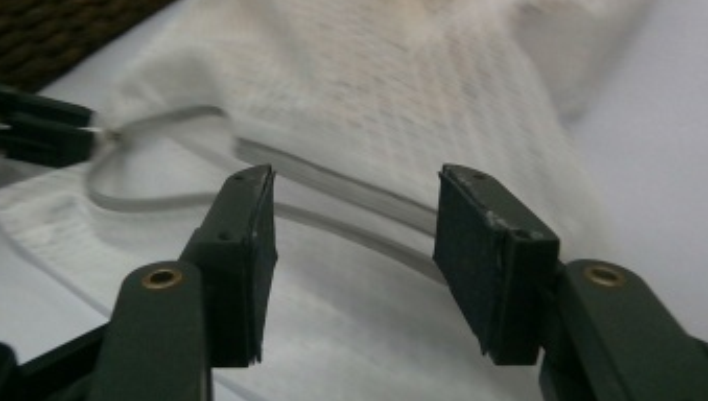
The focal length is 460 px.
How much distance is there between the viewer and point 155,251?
7.66 inches

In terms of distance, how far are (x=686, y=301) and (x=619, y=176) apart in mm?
52

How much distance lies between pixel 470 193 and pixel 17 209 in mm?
239

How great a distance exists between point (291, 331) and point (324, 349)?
0.56 inches

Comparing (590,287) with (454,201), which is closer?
(590,287)

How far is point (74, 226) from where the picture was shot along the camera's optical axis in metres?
0.213

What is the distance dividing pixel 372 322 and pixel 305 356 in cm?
2.5

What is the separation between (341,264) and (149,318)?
0.114m

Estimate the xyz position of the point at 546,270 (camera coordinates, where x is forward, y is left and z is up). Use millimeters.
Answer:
(76, -31, -11)

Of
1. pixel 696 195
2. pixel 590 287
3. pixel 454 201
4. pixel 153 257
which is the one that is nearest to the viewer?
pixel 590 287

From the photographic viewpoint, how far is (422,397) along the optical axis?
138 millimetres

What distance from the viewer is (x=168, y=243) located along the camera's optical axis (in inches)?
7.72

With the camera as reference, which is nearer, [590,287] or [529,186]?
[590,287]

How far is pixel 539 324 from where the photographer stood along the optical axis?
78 mm

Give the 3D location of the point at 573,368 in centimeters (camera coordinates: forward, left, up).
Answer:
(6.9, -3.2, -2.5)

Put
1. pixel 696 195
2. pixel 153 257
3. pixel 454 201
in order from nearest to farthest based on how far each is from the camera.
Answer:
1. pixel 454 201
2. pixel 696 195
3. pixel 153 257

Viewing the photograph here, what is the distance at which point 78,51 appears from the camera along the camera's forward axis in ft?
1.067

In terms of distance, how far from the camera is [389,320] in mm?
155

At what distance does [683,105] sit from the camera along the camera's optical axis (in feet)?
0.641

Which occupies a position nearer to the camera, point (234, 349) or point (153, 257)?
point (234, 349)

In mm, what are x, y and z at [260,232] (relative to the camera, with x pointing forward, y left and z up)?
(82, 17, -6)

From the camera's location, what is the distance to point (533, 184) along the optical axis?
172 millimetres
